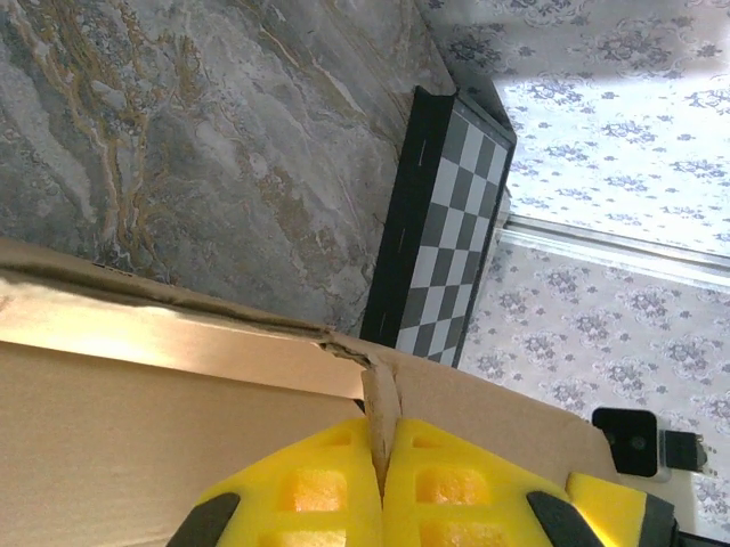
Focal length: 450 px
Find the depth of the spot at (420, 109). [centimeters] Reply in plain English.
The spot at (420, 109) sits about 39.8 centimetres away.
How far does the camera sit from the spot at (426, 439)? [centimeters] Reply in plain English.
Its depth is about 7.9 centimetres.
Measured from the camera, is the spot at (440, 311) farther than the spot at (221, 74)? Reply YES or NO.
YES
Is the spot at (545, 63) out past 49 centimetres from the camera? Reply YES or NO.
NO
